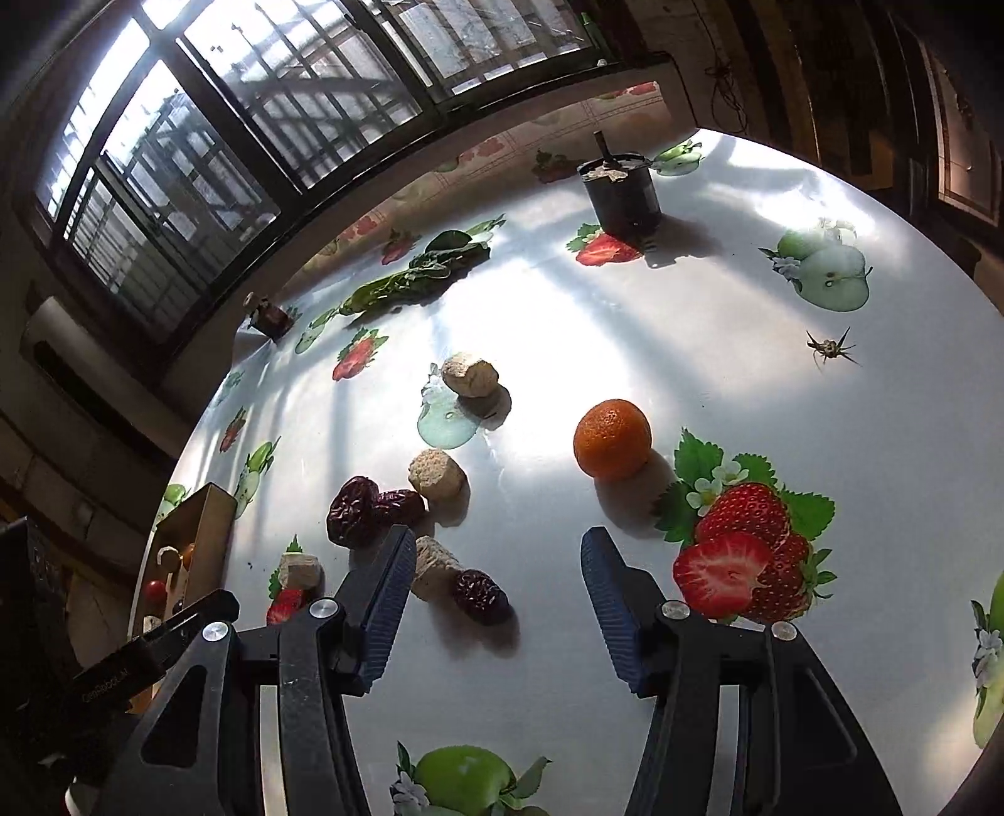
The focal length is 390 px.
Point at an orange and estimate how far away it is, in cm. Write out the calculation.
Position in the image: (612, 439)
Edges: (583, 472), (643, 412)
Size in the image = sqrt((643 - 583)^2 + (472 - 412)^2) = 85 px
Physical size ≈ 3.5 cm
Distance from the camera = focal length * physical size / size in the image = 390 * 3.5 / 85 = 16.1 cm
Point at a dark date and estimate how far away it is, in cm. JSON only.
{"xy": [479, 595], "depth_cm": 15.0}
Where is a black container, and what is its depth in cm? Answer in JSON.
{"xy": [620, 194], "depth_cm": 24.7}
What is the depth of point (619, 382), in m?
0.20
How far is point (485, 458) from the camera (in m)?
0.21
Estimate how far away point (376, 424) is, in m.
0.28
